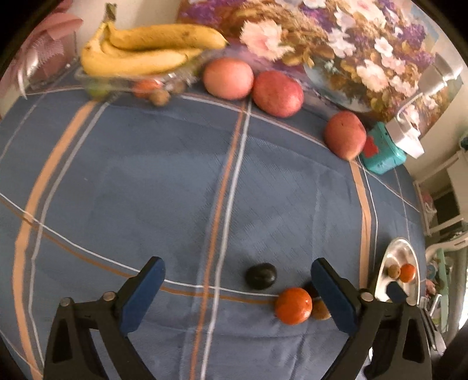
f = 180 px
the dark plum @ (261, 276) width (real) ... 2.7 cm
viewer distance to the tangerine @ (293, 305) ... 12.7 cm
